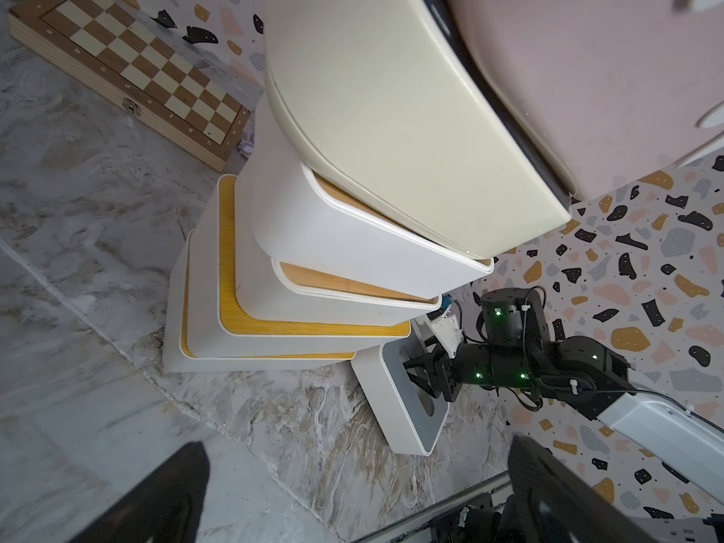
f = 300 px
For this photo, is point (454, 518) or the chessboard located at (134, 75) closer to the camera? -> The chessboard located at (134, 75)
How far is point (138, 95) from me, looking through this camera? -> 38.9 cm
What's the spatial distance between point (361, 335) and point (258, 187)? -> 15.6 cm
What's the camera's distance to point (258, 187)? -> 17.1 cm
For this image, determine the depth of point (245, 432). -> 36.3 cm
